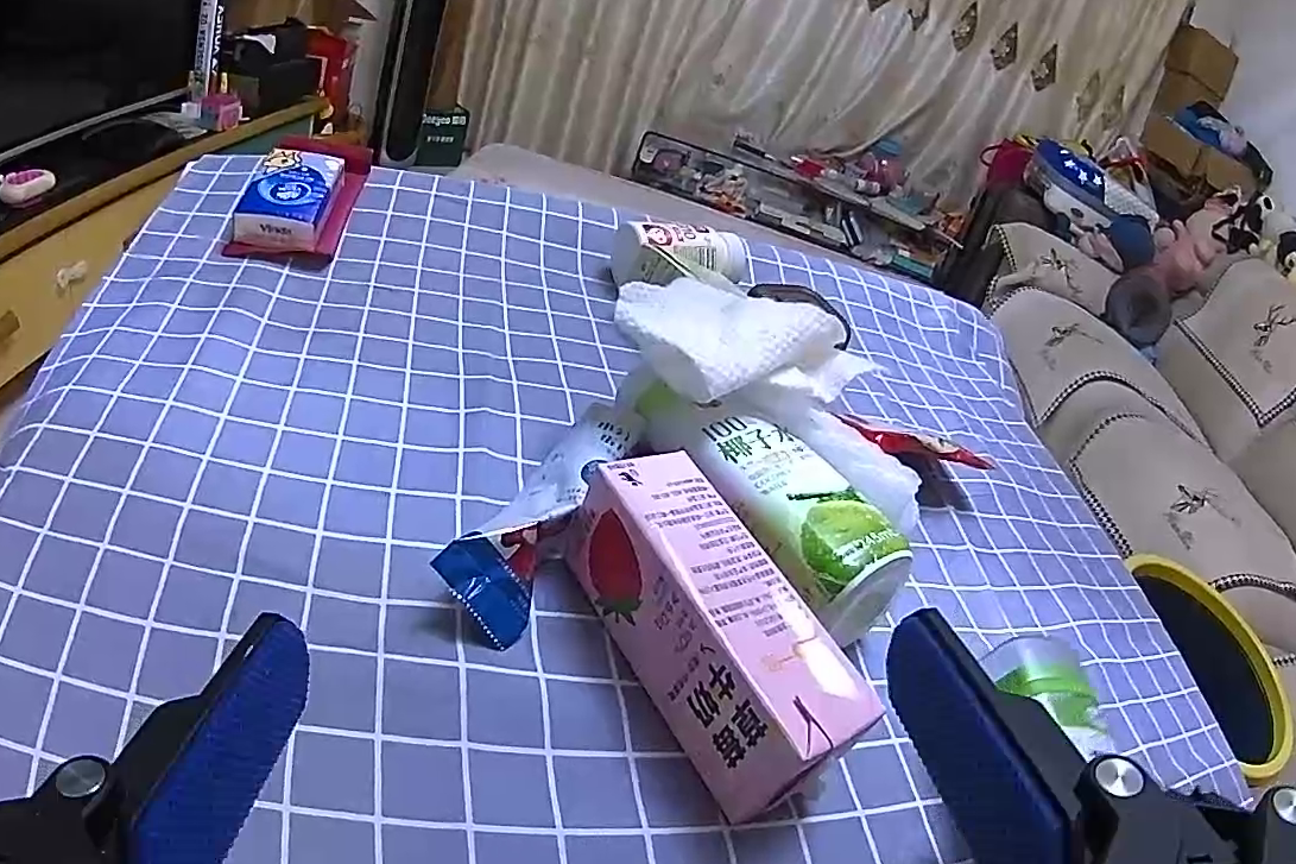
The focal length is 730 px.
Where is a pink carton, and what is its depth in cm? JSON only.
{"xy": [737, 662], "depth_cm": 19.8}
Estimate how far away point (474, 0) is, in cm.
252.1
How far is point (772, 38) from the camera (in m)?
2.524
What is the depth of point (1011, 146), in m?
2.352
